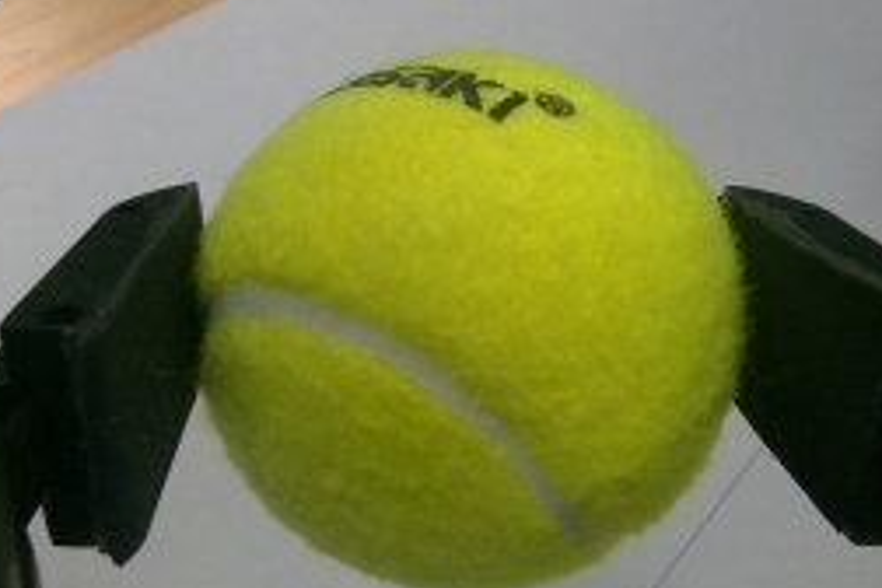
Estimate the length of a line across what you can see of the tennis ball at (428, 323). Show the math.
Physical size ≈ 6.5 cm
Endpoints: (208, 323), (740, 323)
Size in the image = 740 - 208 = 532 px
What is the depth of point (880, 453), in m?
0.081
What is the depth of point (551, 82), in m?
0.093
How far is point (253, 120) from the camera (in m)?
0.312
